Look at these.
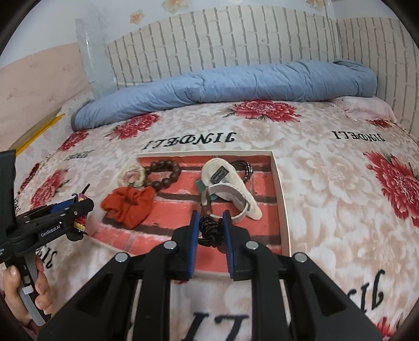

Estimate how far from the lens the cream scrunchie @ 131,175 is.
Approximately 30.9 centimetres.
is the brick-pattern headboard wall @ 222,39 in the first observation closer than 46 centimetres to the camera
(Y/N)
N
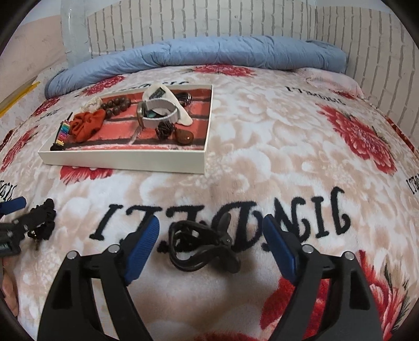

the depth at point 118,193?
It's about 16.4 centimetres away.
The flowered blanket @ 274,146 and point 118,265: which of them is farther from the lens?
The flowered blanket @ 274,146 is the more distant one.
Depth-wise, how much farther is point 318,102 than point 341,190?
Roughly 21.2 centimetres farther from the camera.
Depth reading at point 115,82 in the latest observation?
The depth is 55.9 centimetres.
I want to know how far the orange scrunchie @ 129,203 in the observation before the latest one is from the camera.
I'd estimate 25.2 centimetres.
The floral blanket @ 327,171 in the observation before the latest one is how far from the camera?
Roughly 27.1 centimetres.
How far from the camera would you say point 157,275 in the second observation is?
Roughly 10.6 centimetres from the viewpoint.
